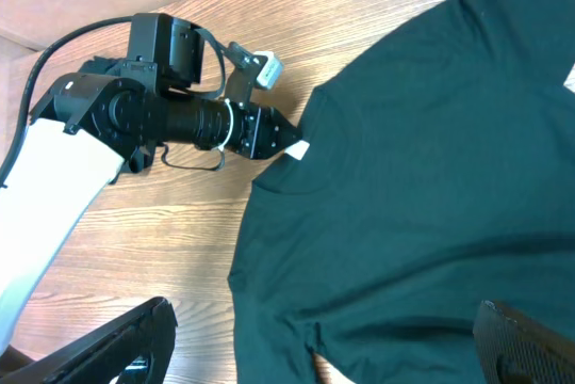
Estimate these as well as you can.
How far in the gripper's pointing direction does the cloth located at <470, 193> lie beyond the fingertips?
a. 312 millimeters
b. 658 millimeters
a
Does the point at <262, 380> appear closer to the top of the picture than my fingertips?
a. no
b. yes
a
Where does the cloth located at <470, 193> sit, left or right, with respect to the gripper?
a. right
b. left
a
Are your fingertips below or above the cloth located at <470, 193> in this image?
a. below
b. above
a
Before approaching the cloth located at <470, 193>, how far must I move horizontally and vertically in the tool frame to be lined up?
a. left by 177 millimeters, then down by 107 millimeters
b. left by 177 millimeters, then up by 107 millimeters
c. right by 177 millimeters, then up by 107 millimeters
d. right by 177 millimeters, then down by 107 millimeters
d
